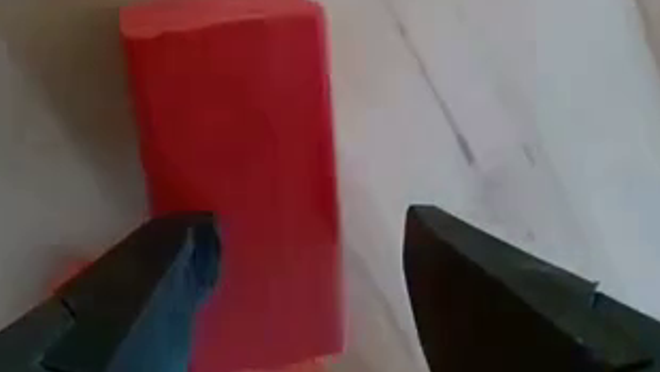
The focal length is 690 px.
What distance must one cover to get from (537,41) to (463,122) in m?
0.021

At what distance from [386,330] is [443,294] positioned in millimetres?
65

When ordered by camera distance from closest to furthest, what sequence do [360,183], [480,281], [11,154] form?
[480,281] < [11,154] < [360,183]

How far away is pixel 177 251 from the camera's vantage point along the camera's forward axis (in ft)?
0.295

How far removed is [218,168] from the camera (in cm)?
10.2

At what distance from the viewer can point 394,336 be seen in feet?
0.527

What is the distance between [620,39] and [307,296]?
84 mm

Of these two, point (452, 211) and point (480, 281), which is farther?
point (452, 211)

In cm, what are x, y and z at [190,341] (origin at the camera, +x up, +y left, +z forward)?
(-2.3, 2.1, 10.2)

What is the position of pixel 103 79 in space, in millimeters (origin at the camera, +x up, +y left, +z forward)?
(19, 40, 119)

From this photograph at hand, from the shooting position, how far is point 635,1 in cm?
14.3

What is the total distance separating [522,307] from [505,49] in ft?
0.245

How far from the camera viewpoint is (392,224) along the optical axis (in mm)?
148

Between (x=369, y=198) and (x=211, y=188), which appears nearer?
(x=211, y=188)

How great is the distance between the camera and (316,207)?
109mm

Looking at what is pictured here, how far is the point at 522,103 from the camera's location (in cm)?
14.5

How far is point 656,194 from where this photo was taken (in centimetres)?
16.5

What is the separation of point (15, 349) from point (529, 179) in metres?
0.117

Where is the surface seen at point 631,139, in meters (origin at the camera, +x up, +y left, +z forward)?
(0.010, -0.064, 0.157)

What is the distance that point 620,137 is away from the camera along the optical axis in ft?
0.512

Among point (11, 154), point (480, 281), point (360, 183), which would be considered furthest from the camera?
point (360, 183)

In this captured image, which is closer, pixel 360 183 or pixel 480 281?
pixel 480 281

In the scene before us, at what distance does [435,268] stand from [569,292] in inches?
0.81
